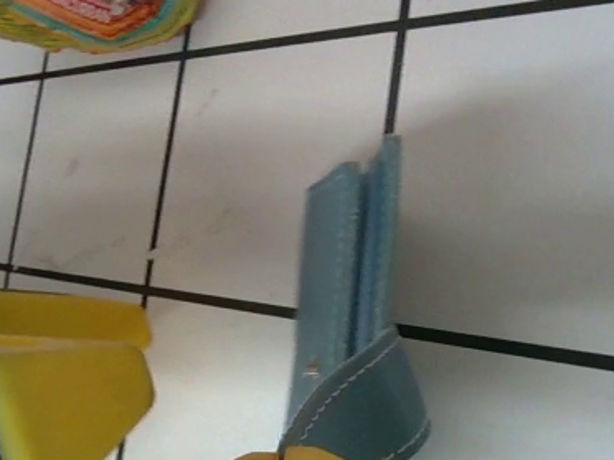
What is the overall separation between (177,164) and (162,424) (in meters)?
0.104

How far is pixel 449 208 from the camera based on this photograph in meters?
0.201

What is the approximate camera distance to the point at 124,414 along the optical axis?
5.35 inches

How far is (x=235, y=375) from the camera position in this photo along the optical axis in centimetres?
23.2

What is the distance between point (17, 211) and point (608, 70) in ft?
0.885

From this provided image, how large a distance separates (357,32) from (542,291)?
0.356 ft

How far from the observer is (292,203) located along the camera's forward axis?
23.2 centimetres

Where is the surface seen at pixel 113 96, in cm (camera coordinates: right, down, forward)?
(-8.9, -6.1, 29.5)

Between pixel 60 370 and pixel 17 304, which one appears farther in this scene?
pixel 17 304

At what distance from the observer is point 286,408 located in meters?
0.219

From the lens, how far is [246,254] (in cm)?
23.9

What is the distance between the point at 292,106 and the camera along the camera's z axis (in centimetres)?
23.9

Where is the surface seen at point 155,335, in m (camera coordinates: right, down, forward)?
(-0.061, 0.042, 0.256)

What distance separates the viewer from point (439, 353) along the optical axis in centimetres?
19.4

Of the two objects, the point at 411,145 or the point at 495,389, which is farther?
the point at 411,145

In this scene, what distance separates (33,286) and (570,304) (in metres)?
0.238

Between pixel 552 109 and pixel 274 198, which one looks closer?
pixel 552 109
